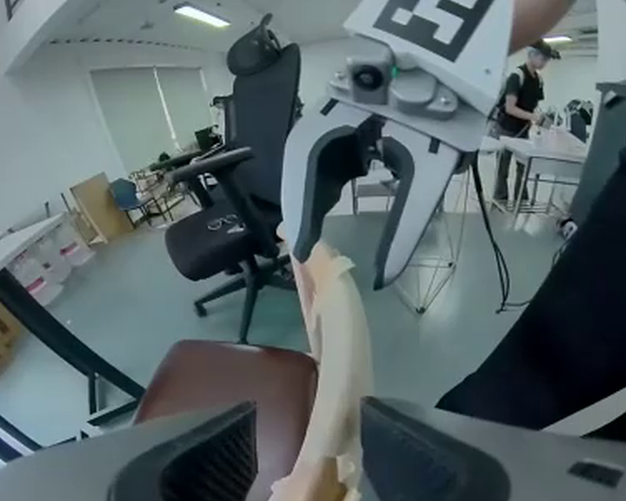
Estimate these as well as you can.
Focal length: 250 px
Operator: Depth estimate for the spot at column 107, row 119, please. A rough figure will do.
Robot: 303 cm or so.
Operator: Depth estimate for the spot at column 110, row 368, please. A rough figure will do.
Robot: 67 cm or so.
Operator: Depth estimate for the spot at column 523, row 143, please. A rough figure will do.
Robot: 162 cm or so.
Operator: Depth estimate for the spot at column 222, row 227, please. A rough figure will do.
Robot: 97 cm or so.
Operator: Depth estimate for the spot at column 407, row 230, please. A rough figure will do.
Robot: 14 cm or so.
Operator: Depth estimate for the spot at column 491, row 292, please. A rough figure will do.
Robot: 106 cm or so.
